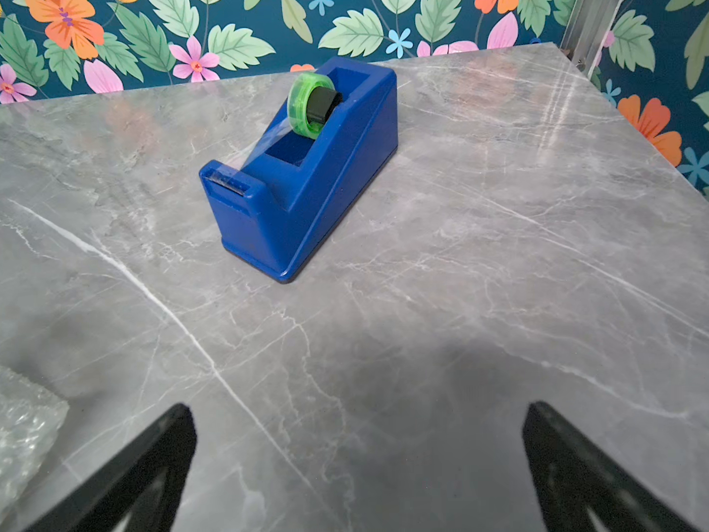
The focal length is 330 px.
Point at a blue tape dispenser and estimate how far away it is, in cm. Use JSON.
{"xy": [302, 173], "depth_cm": 20.0}
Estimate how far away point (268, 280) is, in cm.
21.8
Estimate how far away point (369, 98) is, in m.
0.226
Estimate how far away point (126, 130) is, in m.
0.362
